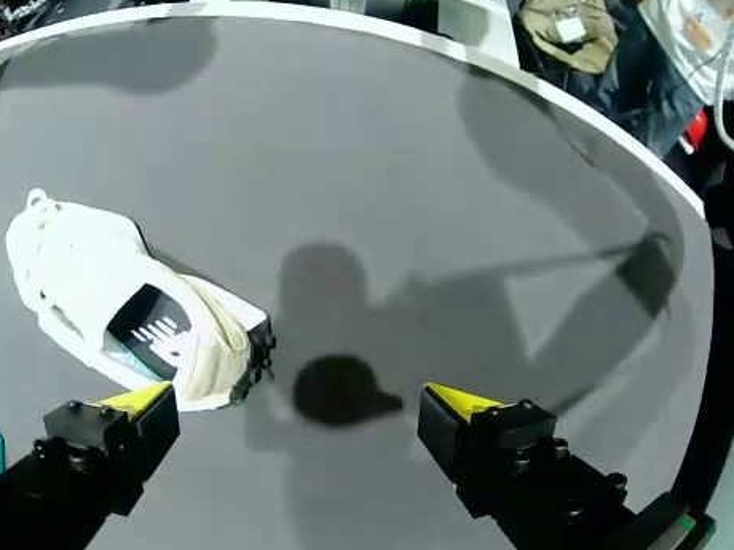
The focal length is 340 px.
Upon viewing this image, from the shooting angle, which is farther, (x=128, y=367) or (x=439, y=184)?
(x=439, y=184)

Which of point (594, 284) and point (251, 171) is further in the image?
point (594, 284)

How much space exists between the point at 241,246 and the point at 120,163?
16.9 centimetres

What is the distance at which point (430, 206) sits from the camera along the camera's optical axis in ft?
0.987

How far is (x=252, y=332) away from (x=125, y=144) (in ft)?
0.809

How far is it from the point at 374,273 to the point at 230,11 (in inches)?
14.93

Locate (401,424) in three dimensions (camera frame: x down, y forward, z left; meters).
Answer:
(0.128, 0.270, -0.033)

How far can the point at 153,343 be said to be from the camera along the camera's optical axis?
206mm

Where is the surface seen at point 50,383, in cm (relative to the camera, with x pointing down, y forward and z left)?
(11.8, 21.8, 31.9)

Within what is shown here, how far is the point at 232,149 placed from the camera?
0.282 m

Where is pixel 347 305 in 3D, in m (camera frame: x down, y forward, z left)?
(0.025, 0.277, 0.016)

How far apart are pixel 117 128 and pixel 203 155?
0.124 m

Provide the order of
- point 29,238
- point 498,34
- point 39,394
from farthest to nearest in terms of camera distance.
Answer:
point 498,34, point 39,394, point 29,238

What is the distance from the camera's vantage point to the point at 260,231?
0.275 m

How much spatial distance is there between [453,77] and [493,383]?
0.326 m

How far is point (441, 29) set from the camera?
624 millimetres

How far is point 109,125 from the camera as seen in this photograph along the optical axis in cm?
26.6

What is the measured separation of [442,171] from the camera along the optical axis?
1.013 ft

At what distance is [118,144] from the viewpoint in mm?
266

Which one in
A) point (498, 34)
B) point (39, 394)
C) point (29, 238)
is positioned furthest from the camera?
point (498, 34)

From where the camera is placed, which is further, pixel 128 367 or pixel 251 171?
pixel 251 171

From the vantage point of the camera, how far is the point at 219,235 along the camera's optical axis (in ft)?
0.885

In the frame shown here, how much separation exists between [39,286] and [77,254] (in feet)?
0.170
